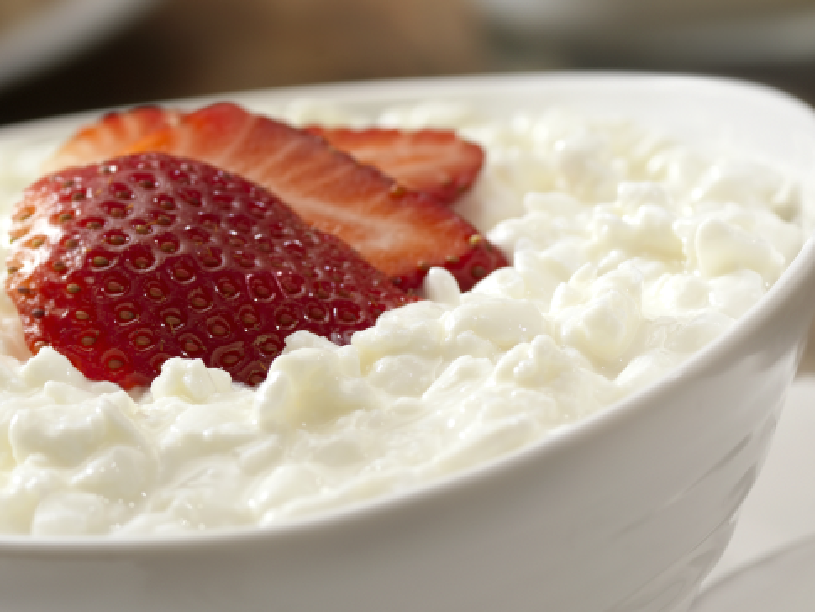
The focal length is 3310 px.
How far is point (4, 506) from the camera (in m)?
0.32
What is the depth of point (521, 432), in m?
0.31
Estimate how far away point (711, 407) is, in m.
0.32
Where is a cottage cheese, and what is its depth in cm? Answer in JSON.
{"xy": [210, 449], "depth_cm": 32.0}
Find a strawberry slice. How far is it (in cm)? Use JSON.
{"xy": [315, 189], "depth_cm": 37.3}
